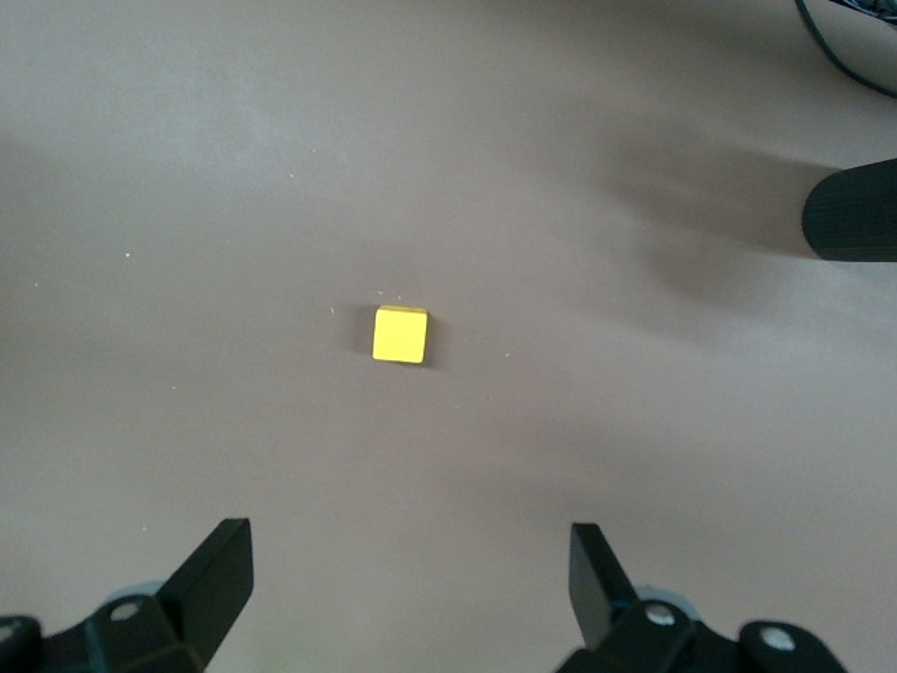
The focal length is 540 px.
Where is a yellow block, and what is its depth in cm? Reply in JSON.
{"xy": [400, 325], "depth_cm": 53.8}
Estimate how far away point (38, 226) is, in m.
0.556
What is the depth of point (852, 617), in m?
0.650
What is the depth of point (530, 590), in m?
0.635
